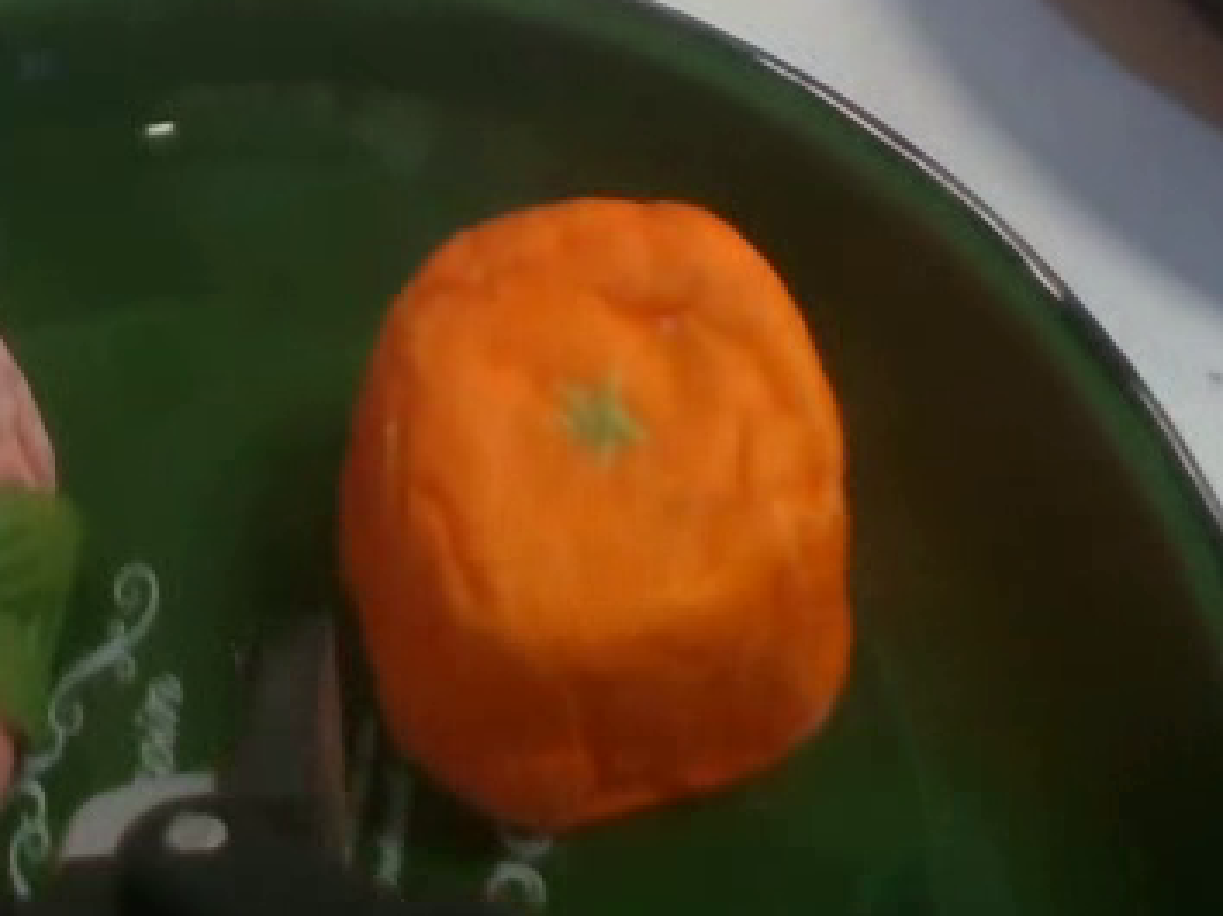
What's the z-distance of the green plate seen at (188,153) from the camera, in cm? 27.4
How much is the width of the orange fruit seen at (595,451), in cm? 5.7
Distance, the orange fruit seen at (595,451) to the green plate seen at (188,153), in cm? 8.4
